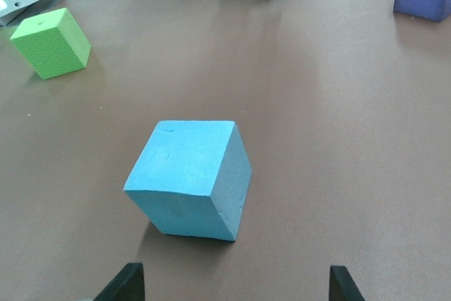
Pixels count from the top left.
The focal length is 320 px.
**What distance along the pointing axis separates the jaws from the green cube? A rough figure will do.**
approximately 258 millimeters

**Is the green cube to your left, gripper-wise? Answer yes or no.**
yes

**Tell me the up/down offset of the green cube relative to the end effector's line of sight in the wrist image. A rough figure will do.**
181 millimeters up

